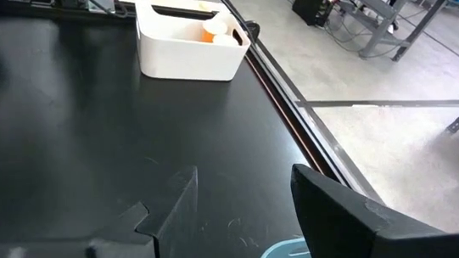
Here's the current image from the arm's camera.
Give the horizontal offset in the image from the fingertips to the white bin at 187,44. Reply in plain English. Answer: To be in line with the white bin at 187,44, the fingertips should slide 6.9 cm to the left.
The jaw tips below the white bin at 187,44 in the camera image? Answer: Yes.
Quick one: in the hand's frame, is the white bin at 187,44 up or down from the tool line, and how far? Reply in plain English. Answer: In the gripper's own frame, the vertical correction needed to align with the white bin at 187,44 is 3.3 cm up.
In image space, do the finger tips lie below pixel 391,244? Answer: No.
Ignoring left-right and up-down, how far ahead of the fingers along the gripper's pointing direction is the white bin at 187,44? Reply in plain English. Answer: Along where the gripper points, the separation between its tips and the white bin at 187,44 is 37.2 cm.
